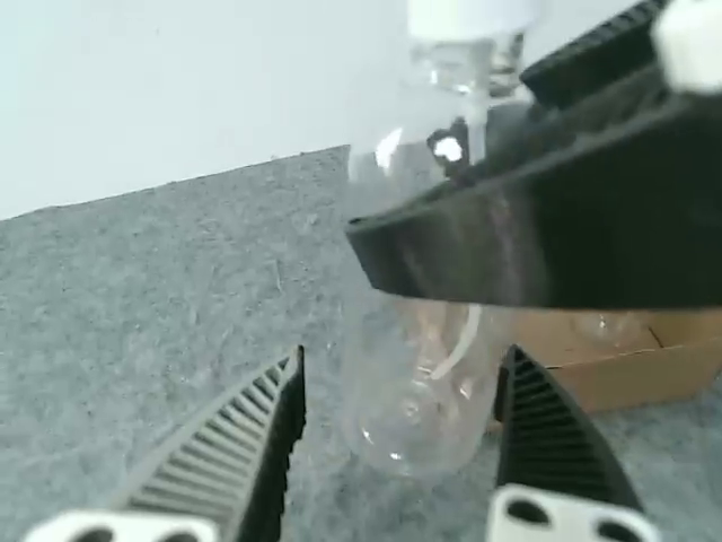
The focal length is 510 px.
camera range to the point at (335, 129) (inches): 23.5
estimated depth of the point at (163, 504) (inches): 3.0
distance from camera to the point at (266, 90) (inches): 21.3
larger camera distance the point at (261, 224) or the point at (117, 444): point at (261, 224)
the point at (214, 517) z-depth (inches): 3.0
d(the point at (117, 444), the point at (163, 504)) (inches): 10.8
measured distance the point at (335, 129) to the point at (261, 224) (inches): 6.8
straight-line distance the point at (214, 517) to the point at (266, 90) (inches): 20.7
